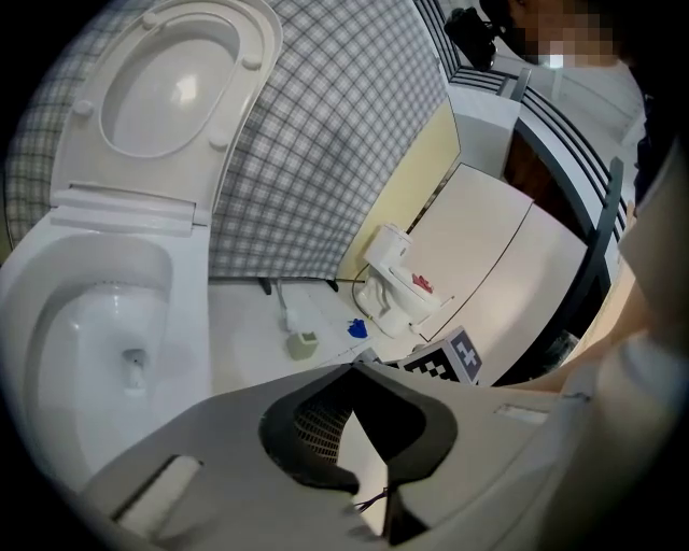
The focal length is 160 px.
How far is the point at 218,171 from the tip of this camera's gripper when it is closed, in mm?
407

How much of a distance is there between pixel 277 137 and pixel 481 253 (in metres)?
1.73

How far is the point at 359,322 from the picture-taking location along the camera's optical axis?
3.478 ft

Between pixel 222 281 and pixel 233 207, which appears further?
pixel 222 281

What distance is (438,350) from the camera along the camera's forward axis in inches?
6.06

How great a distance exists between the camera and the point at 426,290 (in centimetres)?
99.7

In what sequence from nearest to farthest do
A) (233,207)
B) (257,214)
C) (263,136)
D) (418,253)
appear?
(263,136) → (233,207) → (257,214) → (418,253)

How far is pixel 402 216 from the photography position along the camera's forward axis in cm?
135.2

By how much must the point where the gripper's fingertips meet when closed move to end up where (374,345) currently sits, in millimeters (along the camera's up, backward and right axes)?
(-379, -867, 159)

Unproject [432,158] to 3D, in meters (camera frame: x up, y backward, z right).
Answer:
(0.976, -1.074, 0.693)

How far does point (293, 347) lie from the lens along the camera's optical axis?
611 mm

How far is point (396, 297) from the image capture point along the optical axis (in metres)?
1.11

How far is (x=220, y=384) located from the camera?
0.37m

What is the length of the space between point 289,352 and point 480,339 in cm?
159.4

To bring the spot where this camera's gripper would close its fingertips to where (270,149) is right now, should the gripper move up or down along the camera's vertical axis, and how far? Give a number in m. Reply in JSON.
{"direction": "up", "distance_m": 0.525}

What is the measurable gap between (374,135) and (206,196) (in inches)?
32.63

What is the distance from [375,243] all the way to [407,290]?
0.40 m

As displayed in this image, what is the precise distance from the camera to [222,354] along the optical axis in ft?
1.49

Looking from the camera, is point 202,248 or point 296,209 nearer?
point 202,248

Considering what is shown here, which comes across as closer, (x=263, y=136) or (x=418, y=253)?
(x=263, y=136)

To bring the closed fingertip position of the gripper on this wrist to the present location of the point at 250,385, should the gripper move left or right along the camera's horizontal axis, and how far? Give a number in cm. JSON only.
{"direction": "left", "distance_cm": 32.6}

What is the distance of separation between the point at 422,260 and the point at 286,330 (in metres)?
1.42

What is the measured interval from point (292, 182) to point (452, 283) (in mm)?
1531

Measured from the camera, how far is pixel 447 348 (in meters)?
0.15

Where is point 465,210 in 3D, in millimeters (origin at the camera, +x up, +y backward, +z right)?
(675, -1357, 1180)

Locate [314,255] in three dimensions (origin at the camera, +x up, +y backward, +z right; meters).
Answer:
(0.140, -1.018, -0.207)

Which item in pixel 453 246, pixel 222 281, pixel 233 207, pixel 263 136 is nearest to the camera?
pixel 263 136
